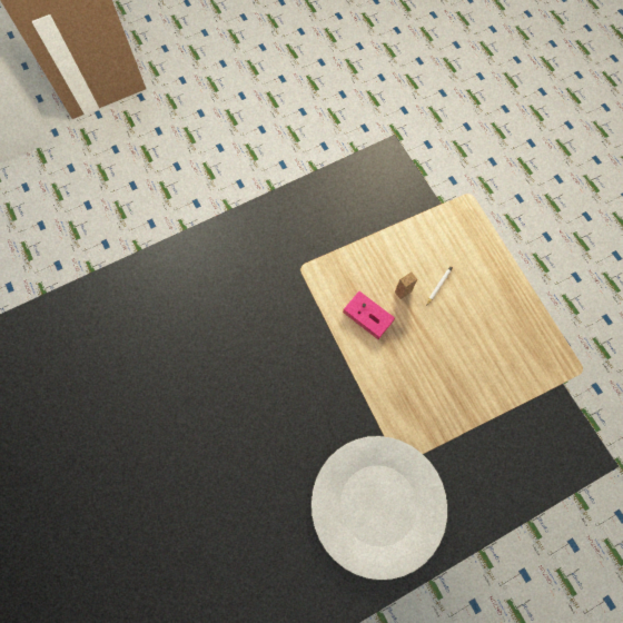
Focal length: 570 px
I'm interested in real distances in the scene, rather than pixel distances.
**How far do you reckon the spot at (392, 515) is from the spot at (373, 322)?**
345 millimeters.

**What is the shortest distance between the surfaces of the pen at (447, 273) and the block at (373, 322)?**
71 millimeters.

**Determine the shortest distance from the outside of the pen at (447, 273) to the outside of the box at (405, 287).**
35 millimeters.

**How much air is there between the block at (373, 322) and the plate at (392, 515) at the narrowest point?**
182 millimeters.

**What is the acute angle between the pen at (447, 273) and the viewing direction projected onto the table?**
33°.

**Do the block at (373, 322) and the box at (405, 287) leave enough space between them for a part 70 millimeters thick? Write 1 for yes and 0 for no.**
0

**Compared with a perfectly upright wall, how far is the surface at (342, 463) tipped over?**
76°.

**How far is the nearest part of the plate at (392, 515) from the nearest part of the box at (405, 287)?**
268 millimeters.

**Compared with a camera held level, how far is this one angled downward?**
71°.

